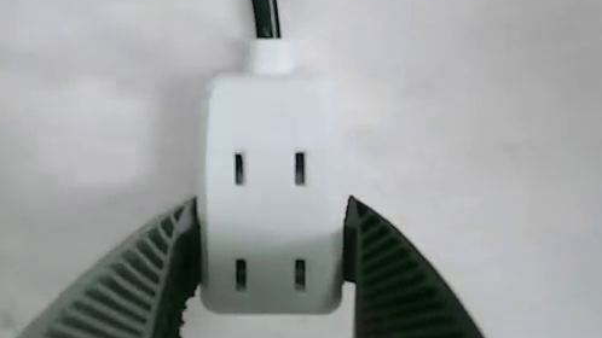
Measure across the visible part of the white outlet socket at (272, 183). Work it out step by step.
True size ≈ 4.9 cm
Edge pixels: (272, 74), (272, 313)
Apparent size = 313 - 74 = 239 px
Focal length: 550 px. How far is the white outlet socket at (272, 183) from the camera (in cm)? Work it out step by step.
Distance from the camera = focal length * true size / apparent size = 550 * 4.9 / 239 = 11.3 cm
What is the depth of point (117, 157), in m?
0.12
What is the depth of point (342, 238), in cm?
11.3
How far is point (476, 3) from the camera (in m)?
0.10
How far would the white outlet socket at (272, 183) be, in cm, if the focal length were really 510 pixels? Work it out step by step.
Distance from the camera = focal length * true size / apparent size = 510 * 4.9 / 239 = 10.5 cm
